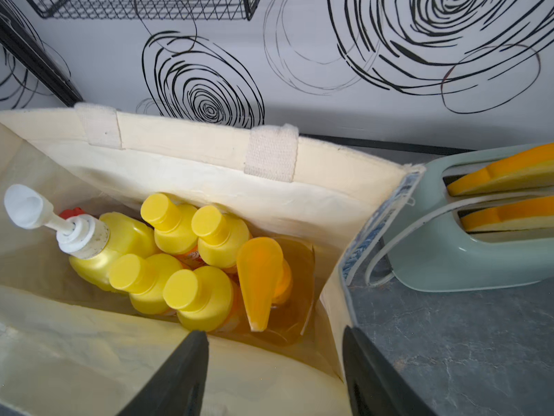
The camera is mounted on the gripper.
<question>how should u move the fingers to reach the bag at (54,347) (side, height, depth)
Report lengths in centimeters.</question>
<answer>Left 14.9 centimeters, down 6.1 centimeters, forward 3.7 centimeters.</answer>
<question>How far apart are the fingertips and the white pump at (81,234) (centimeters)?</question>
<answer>20.6 centimeters.</answer>
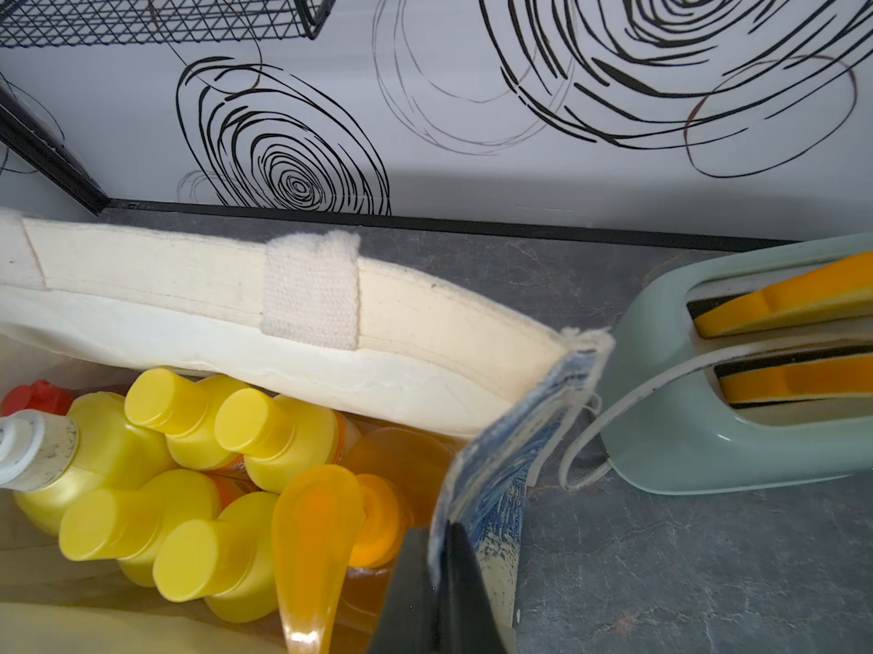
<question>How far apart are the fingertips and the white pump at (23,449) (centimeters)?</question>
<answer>21.7 centimeters.</answer>
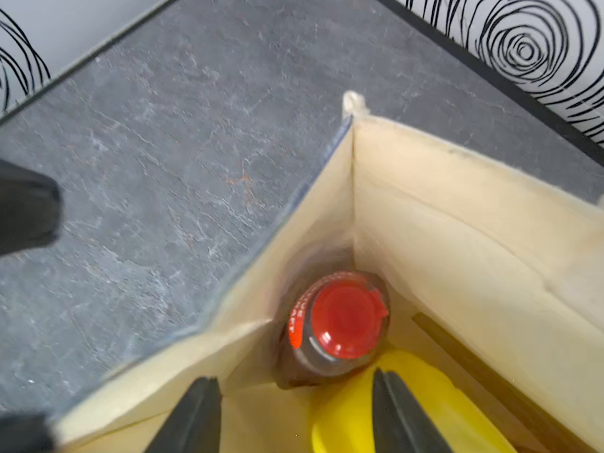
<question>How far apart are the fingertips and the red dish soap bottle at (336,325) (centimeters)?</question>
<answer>6.2 centimeters.</answer>
